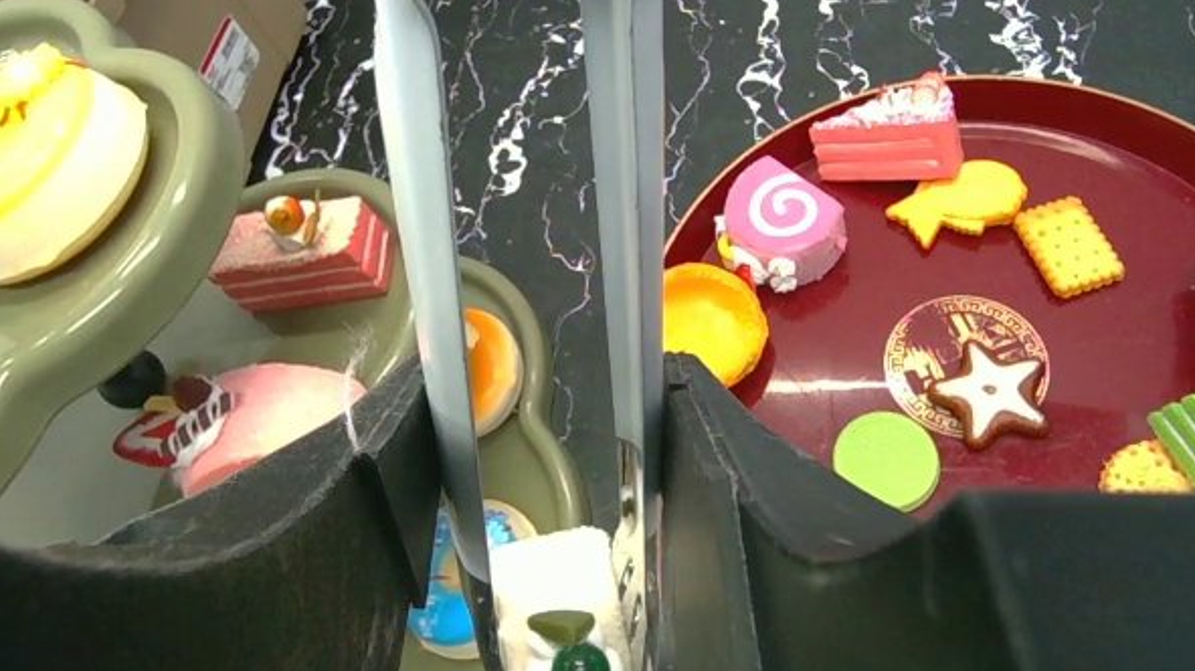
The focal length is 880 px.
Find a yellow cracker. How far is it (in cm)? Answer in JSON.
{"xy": [1058, 229], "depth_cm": 40.8}
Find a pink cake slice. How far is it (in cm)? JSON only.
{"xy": [890, 138], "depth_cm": 43.1}
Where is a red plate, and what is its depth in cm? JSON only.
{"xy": [866, 330], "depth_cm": 42.0}
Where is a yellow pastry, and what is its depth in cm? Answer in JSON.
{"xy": [21, 166], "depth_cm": 22.4}
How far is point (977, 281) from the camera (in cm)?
41.7
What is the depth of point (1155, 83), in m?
0.45
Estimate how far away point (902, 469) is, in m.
0.38
